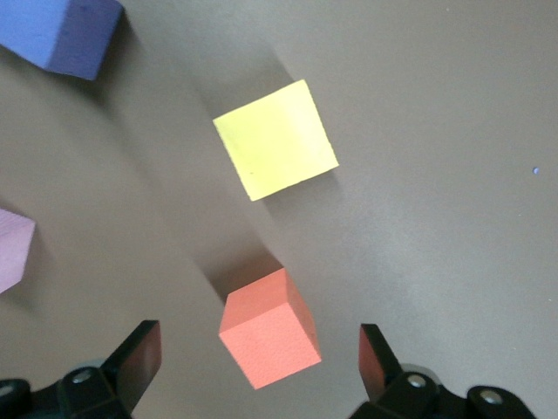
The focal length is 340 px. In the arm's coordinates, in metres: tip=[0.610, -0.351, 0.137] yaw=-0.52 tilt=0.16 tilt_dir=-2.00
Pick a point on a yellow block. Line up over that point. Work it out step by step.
Yellow block: at (275, 140)
Spot straight below the gripper: (267, 244)
Gap right in the image ≈ 0.010 m
Gap up in the image ≈ 0.092 m
Image right, in the arm's axes = (cos(yaw), sin(yaw)) = (cos(-0.52), sin(-0.52)) = (0.868, -0.497)
Image up, in the arm's axes = (-sin(yaw), cos(yaw)) = (0.497, 0.868)
Move = gap right * image right + gap up * image up = 0.010 * (0.868, -0.497) + 0.092 * (0.497, 0.868) = (0.054, 0.075) m
New position = tip + move = (0.610, -0.351) + (0.054, 0.075) = (0.664, -0.276) m
Distance to move = sqrt(0.054^2 + 0.075^2) = 0.092 m
Lined up to begin with (within 0.02 m)? 0.092 >= 0.02, so no
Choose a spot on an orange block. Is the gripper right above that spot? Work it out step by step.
Orange block: at (268, 327)
Spot straight below the gripper: (267, 244)
Gap right in the image ≈ 0.000 m
Gap up in the image ≈ -0.045 m
Image right, in the arm's axes = (cos(yaw), sin(yaw)) = (cos(-0.52), sin(-0.52)) = (0.868, -0.497)
Image up, in the arm's axes = (-sin(yaw), cos(yaw)) = (0.497, 0.868)
Move = gap right * image right + gap up * image up = 0.000 * (0.868, -0.497) + (-0.045) * (0.497, 0.868) = (-0.022, -0.039) m
New position = tip + move = (0.610, -0.351) + (-0.022, -0.039) = (0.588, -0.390) m
Distance to move = sqrt((-0.022)^2 + (-0.039)^2) = 0.045 m
Lined up (within 0.02 m)? 0.045 >= 0.02, so no
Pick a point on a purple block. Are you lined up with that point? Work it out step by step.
Purple block: at (65, 30)
Spot straight below the gripper: (267, 244)
Gap right in the image ≈ -0.118 m
Gap up in the image ≈ 0.162 m
Image right, in the arm's axes = (cos(yaw), sin(yaw)) = (cos(-0.52), sin(-0.52)) = (0.868, -0.497)
Image up, in the arm's axes = (-sin(yaw), cos(yaw)) = (0.497, 0.868)
Move = gap right * image right + gap up * image up = -0.118 * (0.868, -0.497) + 0.162 * (0.497, 0.868) = (-0.022, 0.199) m
New position = tip + move = (0.610, -0.351) + (-0.022, 0.199) = (0.588, -0.152) m
Distance to move = sqrt((-0.022)^2 + 0.199^2) = 0.200 m
Lined up (within 0.02 m)? 0.200 >= 0.02, so no
